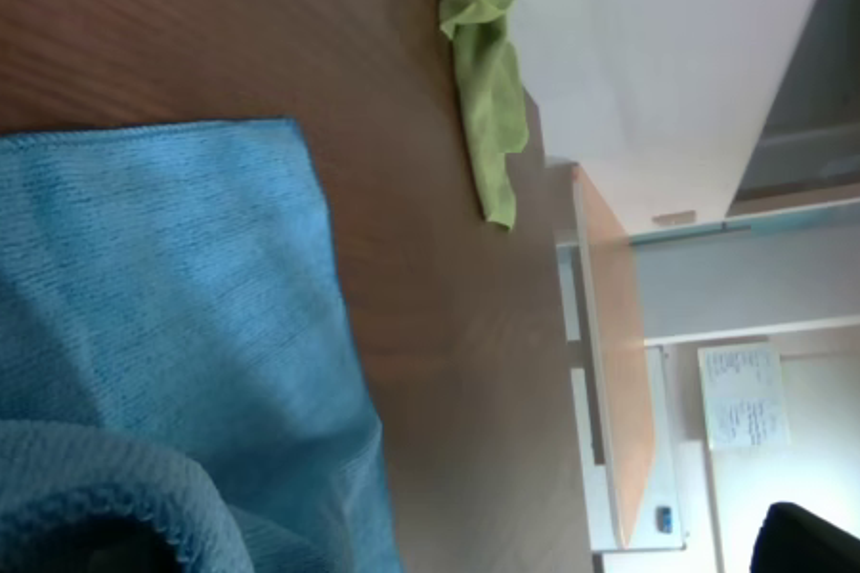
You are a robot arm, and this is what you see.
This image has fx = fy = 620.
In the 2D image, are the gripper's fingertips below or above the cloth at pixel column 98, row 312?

Below

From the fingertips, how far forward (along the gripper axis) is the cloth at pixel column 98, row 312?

About 3.7 inches

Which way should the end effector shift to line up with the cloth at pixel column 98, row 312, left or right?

Left

